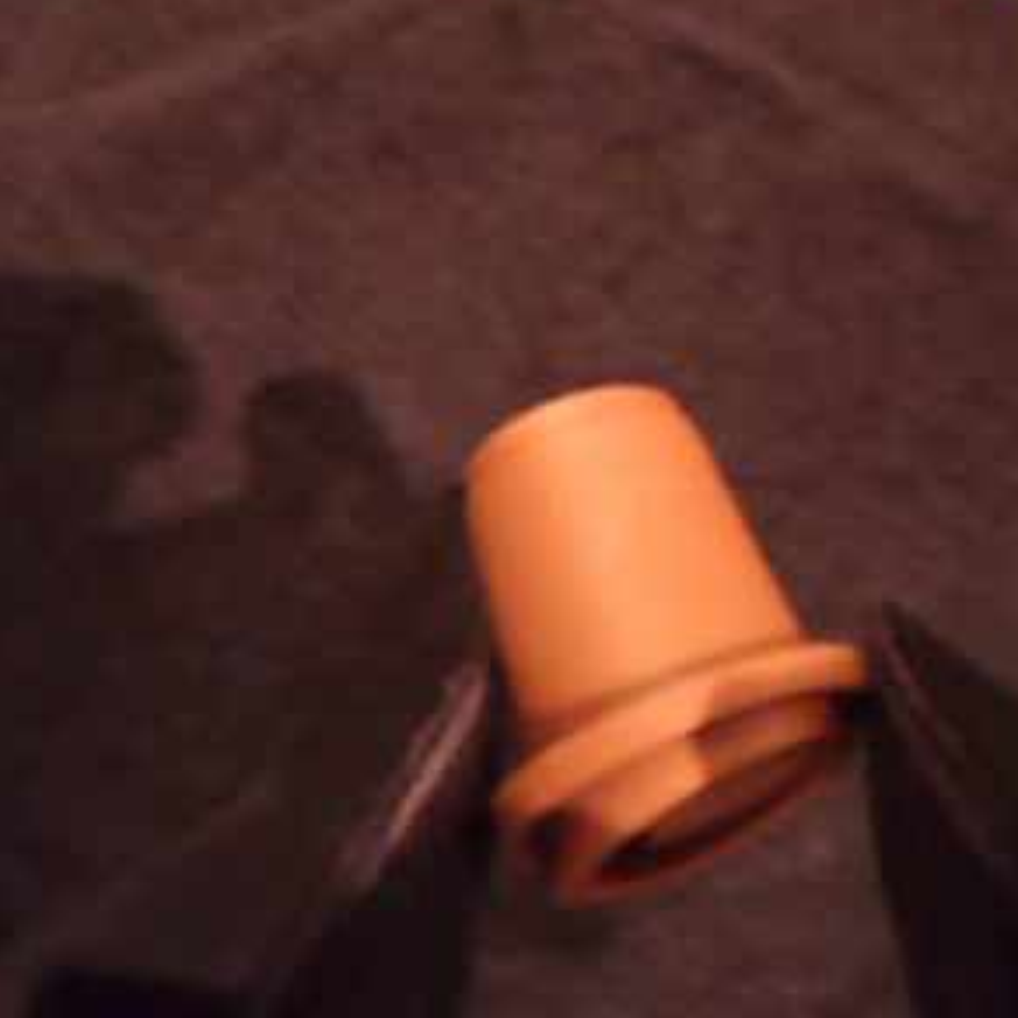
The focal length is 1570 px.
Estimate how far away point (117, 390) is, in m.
0.27
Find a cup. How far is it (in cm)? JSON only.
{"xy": [676, 694], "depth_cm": 10.9}
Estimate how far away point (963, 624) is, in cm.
25.7
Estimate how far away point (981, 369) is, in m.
0.28
